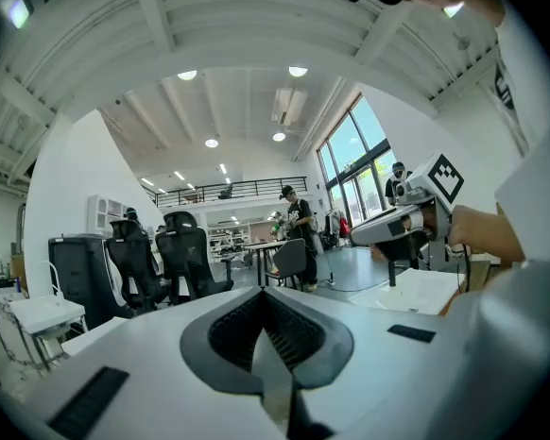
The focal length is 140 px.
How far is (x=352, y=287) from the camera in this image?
1760 mm

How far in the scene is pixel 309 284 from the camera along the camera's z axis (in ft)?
6.562

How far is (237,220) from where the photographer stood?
6062mm

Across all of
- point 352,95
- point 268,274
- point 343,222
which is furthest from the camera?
point 343,222

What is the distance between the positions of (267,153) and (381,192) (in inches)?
187.58

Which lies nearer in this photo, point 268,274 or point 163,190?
point 268,274

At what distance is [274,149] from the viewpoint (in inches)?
241.85

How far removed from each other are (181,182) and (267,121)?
469.5cm

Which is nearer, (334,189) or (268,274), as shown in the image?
(268,274)

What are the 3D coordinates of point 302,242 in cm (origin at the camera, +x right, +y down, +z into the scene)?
(31.3, 24.9, 157.9)

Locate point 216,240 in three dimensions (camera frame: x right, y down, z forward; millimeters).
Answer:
(-2388, 852, 5567)

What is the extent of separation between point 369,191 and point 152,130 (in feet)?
26.626

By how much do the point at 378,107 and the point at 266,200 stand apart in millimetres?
5008

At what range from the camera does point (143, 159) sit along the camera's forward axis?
4723 millimetres

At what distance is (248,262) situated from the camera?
14.549 ft

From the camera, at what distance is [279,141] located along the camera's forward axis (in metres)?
6.026

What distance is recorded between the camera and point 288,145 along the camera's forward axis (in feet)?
20.514

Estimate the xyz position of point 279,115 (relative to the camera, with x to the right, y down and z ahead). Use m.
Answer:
(0.203, -3.750, 4.432)

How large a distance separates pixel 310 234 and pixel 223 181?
5.162 metres

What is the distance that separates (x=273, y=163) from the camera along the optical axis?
244.28 inches

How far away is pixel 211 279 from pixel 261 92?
561.6 centimetres

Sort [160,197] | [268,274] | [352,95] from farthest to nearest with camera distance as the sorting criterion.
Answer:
[160,197], [352,95], [268,274]

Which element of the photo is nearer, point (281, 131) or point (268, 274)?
point (268, 274)
